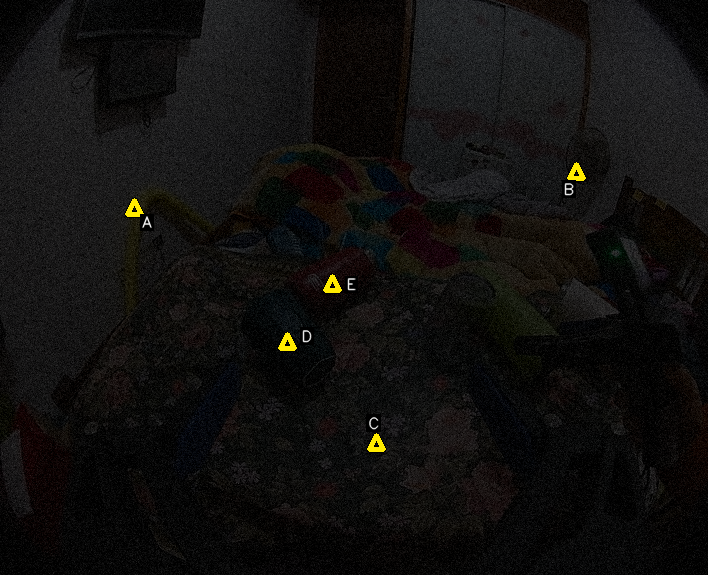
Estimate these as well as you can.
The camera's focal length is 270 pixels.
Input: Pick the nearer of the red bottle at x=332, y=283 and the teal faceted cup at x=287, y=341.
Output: the teal faceted cup
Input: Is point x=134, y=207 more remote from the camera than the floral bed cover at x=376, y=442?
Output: yep
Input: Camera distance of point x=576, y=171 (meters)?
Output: 1.249 m
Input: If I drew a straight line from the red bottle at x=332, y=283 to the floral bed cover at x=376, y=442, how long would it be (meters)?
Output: 0.188 m
